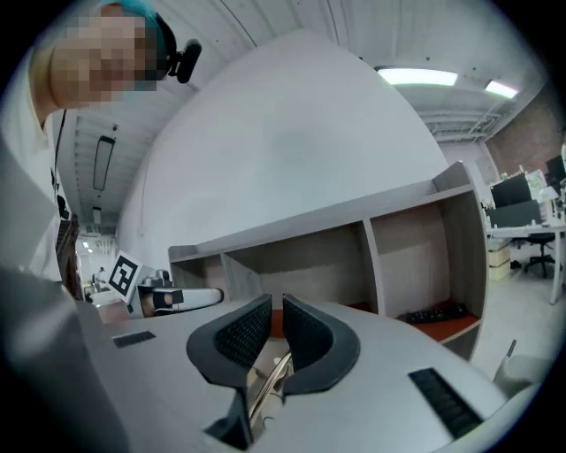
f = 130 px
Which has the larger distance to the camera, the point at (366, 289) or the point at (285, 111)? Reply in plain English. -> Of the point at (366, 289) and the point at (285, 111), the one with the larger depth is the point at (285, 111).
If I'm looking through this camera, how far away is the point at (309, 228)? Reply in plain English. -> The depth of the point at (309, 228) is 23.2 cm.
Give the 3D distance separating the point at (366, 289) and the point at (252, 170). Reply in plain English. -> From the point at (366, 289) to the point at (252, 170) it is 50.0 cm.
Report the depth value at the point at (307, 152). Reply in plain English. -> Along the camera's viewing axis, the point at (307, 152) is 37.0 cm out.
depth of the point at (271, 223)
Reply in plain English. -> The distance from the camera to the point at (271, 223) is 39.3 cm.
